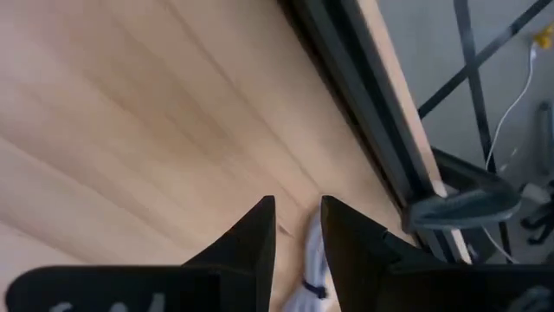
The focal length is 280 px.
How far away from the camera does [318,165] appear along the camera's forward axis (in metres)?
0.154

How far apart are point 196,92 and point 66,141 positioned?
51 millimetres

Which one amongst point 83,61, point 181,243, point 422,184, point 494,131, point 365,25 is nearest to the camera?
point 83,61

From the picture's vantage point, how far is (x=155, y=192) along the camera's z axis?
12.4 centimetres

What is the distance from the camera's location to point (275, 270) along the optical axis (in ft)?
0.568

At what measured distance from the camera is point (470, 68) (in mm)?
1061

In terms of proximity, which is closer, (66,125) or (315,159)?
(66,125)

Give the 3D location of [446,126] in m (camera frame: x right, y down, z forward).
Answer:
(0.699, -0.133, 1.139)

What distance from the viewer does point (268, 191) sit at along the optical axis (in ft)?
0.487

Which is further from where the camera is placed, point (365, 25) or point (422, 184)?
point (422, 184)

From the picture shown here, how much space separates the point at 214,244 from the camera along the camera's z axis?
0.217 feet

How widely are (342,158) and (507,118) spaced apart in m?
1.649

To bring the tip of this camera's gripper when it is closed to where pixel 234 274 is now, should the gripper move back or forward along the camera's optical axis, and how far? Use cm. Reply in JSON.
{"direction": "back", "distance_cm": 7.0}

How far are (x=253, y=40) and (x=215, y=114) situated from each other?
0.035 meters

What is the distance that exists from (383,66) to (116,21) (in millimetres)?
110

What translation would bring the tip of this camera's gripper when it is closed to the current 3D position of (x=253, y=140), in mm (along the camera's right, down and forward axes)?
(-21, -27, 24)

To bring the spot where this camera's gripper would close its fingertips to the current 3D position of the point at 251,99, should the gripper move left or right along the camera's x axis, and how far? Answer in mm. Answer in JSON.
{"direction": "left", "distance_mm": 21}

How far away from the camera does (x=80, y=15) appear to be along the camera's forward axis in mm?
91

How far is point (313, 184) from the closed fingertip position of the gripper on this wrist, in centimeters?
5.0

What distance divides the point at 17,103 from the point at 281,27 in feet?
0.328

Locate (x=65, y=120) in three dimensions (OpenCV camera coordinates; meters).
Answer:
(-0.076, -0.014, 0.100)

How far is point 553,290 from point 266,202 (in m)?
0.073

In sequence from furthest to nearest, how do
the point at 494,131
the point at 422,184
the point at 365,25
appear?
the point at 494,131 → the point at 422,184 → the point at 365,25

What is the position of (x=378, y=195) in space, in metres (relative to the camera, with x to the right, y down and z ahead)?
(0.068, 0.024, 0.183)

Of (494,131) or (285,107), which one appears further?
(494,131)

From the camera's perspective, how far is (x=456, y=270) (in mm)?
39

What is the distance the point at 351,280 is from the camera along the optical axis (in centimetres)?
7.6
